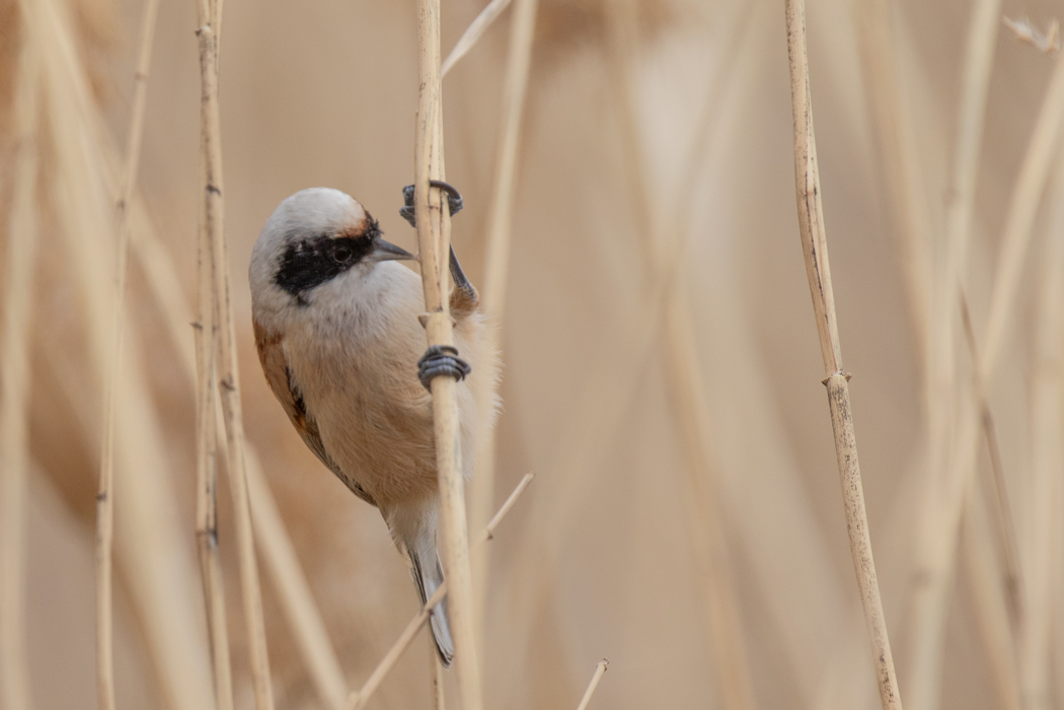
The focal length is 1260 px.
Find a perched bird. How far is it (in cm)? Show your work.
Position in the image: (364, 362)
Opposite edges: (304, 192), (453, 651)
Apparent size = sqrt((453 - 304)^2 + (651 - 192)^2) = 483 px
Real size: about 9.8 cm
Distance = focal length * real size / apparent size = 1260 * 9.8 / 483 = 25.6 cm
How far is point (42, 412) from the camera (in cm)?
30.0
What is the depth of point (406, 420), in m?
0.256
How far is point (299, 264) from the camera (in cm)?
25.3
